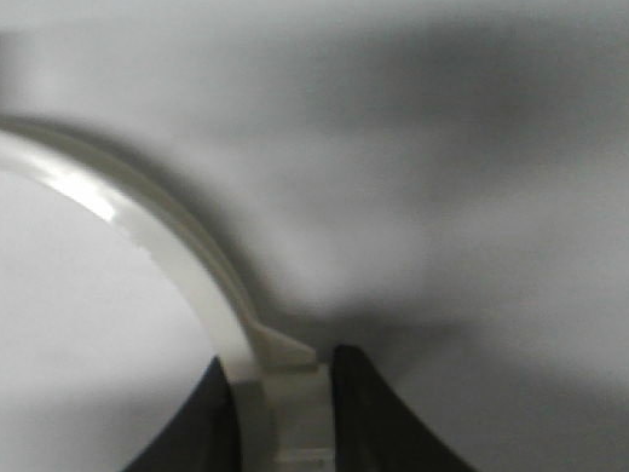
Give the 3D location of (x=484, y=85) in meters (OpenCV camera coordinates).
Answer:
(0.032, -0.028, 0.115)

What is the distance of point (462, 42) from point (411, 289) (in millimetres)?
48

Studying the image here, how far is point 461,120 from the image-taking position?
0.116 meters

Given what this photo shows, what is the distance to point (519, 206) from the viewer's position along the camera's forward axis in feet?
0.390

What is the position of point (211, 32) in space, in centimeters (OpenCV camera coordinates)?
(-2.0, -3.9, 11.3)

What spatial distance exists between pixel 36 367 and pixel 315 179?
0.070 meters

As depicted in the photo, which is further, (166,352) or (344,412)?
(166,352)

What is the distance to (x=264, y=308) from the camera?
4.78 inches

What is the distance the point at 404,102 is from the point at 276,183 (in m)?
0.029

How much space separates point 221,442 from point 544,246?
0.075 m

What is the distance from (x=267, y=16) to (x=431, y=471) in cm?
8.3

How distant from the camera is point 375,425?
0.084 metres

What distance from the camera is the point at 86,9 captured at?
11.2 cm

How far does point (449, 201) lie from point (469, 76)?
2.4 centimetres

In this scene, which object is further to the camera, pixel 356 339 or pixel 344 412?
pixel 356 339

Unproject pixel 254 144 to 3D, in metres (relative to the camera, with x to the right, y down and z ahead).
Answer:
(-0.012, -0.018, 0.116)

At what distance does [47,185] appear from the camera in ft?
0.346

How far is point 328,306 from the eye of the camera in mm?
122

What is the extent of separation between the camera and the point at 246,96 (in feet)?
0.376

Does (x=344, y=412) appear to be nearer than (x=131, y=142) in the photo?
Yes

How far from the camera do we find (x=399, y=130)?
11.6 cm
